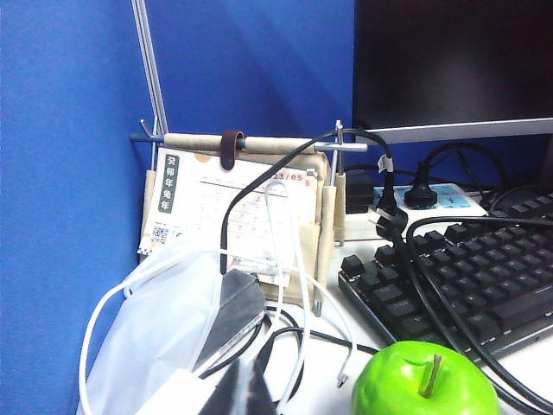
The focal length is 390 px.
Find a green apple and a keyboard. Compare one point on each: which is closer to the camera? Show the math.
Green apple: at (413, 378), depth ≈ 21.6 cm
Keyboard: at (492, 272), depth ≈ 34.5 cm
Comparison: 21.6 < 34.5
Closer: green apple
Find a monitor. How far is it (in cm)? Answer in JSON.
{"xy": [448, 68], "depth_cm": 37.7}
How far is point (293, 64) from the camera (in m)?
0.501
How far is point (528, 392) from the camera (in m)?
0.251
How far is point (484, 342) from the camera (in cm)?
29.5
